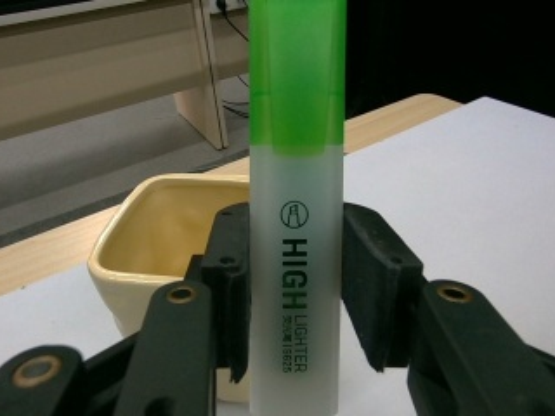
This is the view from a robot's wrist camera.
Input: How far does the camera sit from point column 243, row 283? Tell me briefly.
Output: Roughly 2.9in from the viewpoint.
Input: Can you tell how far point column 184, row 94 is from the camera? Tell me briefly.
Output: I'd estimate 80.8in.
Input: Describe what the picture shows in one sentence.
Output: A black gripper holds a green and white highlighter upright in front of a cream-colored container on a table with a white surface.
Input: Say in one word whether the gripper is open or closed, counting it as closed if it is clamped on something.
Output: Closed
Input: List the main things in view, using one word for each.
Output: Highlighter, gripper, container, table
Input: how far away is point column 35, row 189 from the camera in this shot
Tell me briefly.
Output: About 67.2in.
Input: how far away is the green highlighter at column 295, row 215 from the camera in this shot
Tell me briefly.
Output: The green highlighter at column 295, row 215 sits about 3.5in away.
